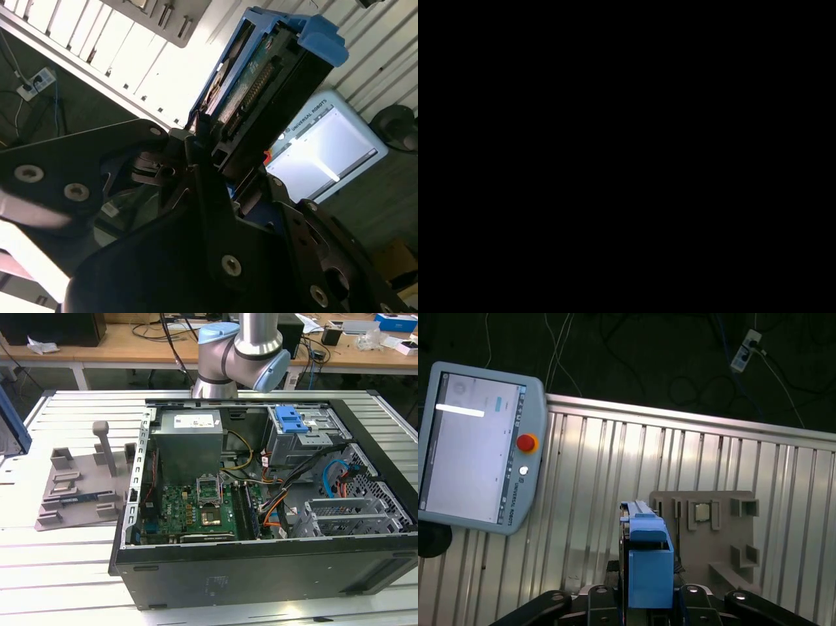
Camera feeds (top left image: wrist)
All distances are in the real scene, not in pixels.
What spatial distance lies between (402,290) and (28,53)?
104.03 inches

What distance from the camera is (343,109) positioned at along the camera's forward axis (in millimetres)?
478

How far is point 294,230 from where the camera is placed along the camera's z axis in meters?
0.09

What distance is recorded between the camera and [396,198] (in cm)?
169.4

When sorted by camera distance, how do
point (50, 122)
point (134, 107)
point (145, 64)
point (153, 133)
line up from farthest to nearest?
point (50, 122) → point (134, 107) → point (145, 64) → point (153, 133)

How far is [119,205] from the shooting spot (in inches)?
70.10

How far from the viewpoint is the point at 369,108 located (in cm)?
51.2

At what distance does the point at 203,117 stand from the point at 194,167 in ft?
0.20

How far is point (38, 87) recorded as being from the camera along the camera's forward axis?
1.35 m

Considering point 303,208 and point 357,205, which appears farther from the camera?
point 357,205

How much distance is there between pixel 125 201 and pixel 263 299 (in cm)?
181.6

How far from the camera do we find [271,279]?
73 millimetres

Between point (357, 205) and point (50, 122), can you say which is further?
point (357, 205)

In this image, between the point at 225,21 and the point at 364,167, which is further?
the point at 364,167

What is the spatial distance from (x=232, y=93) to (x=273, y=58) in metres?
0.04

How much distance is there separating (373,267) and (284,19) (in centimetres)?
11.0

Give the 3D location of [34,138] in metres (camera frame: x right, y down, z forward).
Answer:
(-1.006, -0.101, 1.488)

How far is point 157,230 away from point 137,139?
42mm

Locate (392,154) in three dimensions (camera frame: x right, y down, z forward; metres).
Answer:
(1.101, -0.003, 1.530)

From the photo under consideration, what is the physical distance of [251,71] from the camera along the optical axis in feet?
0.42

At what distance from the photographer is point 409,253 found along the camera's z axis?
1.77 metres

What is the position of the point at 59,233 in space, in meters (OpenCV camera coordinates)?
(-0.037, 0.020, 0.065)

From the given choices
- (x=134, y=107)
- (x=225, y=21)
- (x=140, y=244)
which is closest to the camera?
(x=140, y=244)
